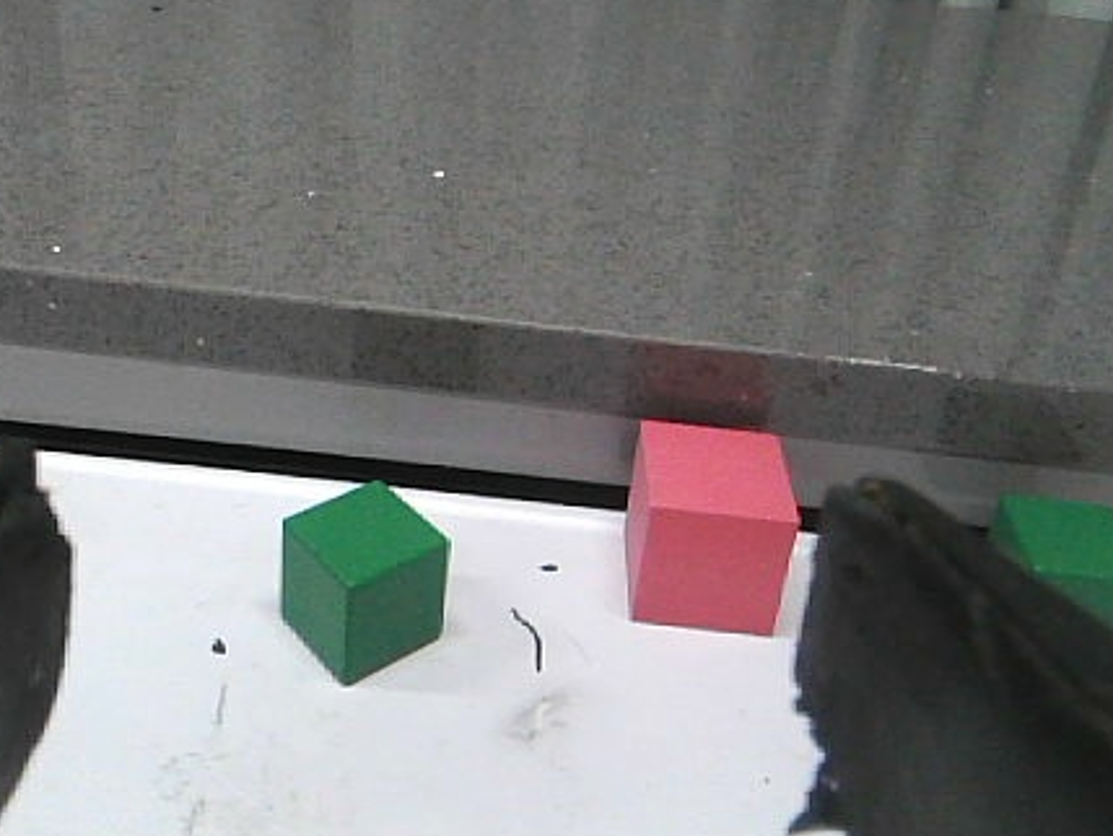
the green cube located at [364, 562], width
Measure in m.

About 0.072 m.

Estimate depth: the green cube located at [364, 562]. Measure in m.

About 0.479 m.

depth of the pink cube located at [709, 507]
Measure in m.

About 0.507 m.

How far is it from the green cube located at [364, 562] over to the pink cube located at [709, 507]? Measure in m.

About 0.139 m.

